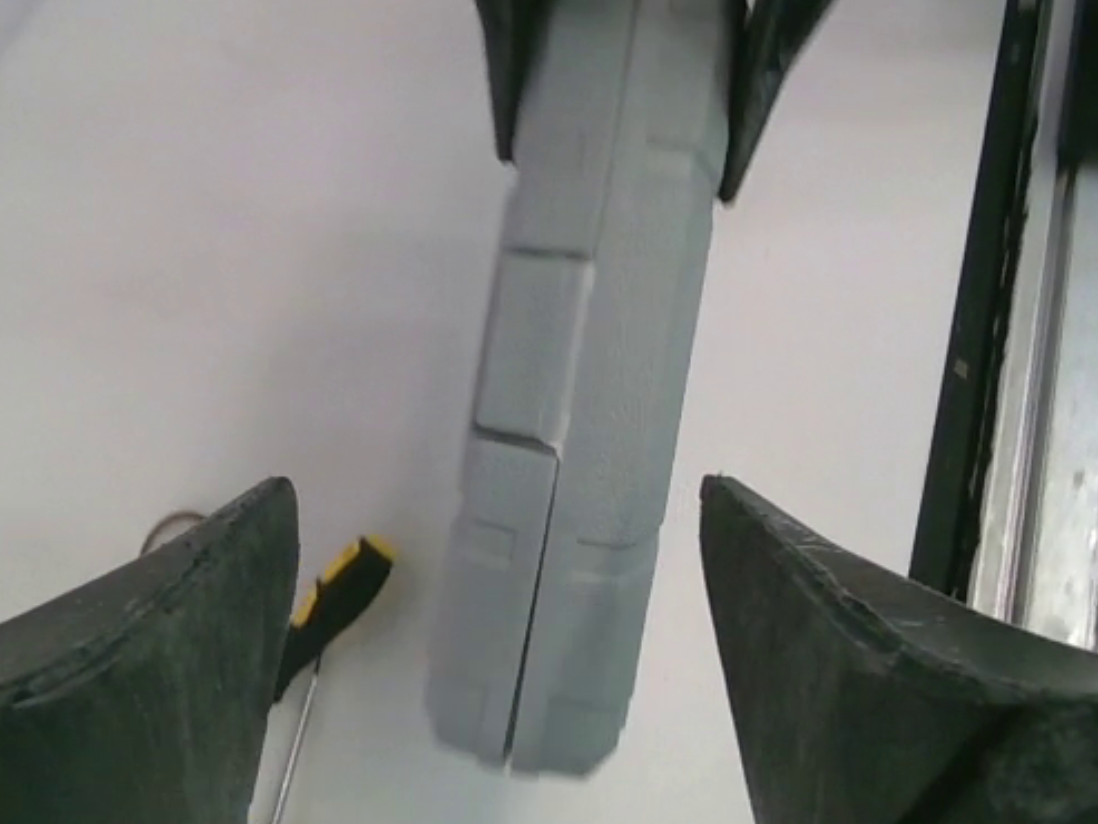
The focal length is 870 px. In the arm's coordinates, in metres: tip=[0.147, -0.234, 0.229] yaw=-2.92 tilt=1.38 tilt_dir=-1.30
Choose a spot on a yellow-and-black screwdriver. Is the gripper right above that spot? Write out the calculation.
Yellow-and-black screwdriver: pixel (353, 582)
Going straight down, the gripper lands at: (558, 577)
Error right in the image ≈ -0.123 m
Error up in the image ≈ 0.052 m
Image right, in the arm's axes = (cos(yaw), sin(yaw)) = (cos(-2.92), sin(-2.92)) = (-0.976, -0.220)
Image up, in the arm's axes = (-sin(yaw), cos(yaw)) = (0.220, -0.976)
Move = error right × image right + error up × image up = -0.123 × (-0.976, -0.220) + 0.052 × (0.220, -0.976) = (0.131, -0.024) m
Goal = tip + move = (0.147, -0.234) + (0.131, -0.024) = (0.278, -0.258) m
Length of the move = √(0.131² + (-0.024)²) = 0.133 m
Lined up (within 0.02 m)? 0.133 ≥ 0.02, so no
